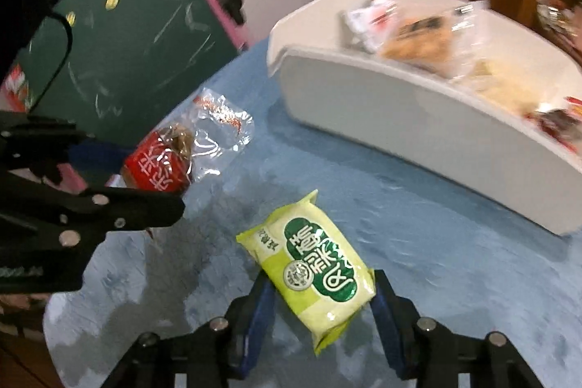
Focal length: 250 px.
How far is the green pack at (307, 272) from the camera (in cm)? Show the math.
Actual span ≈ 3.8 cm
Edges: (280, 292), (349, 244)
Apparent span = √((349 - 280)² + (292 - 244)²) = 84 px
Distance from the camera = focal length × actual span / apparent span = 250 × 3.8 / 84 = 11.3 cm
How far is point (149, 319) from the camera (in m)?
0.15
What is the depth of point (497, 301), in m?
0.14
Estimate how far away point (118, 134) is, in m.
0.38
